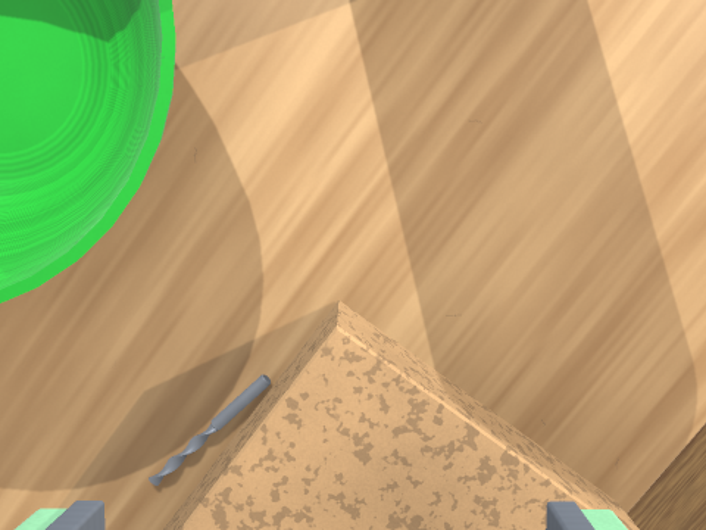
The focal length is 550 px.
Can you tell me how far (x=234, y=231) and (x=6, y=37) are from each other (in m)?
0.09

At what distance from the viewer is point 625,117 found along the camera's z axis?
177 millimetres

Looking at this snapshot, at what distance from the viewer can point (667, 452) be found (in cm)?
19.7

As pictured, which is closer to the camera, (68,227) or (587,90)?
(68,227)

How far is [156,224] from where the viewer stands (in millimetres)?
182

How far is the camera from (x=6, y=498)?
0.20 metres

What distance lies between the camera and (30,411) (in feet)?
0.63

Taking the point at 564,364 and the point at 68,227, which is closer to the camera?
the point at 68,227

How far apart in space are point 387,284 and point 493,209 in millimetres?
43

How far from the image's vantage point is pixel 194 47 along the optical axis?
0.17 metres

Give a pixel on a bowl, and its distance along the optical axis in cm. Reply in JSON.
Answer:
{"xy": [25, 137], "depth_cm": 17.3}

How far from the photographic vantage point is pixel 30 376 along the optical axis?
190 mm

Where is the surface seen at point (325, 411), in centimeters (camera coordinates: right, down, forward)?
(-0.8, 4.2, 15.9)

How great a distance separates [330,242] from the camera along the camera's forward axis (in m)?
0.18

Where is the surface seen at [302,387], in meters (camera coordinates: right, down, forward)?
(-0.014, 0.035, 0.158)

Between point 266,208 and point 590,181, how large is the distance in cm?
10.8

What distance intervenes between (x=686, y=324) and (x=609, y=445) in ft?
0.17
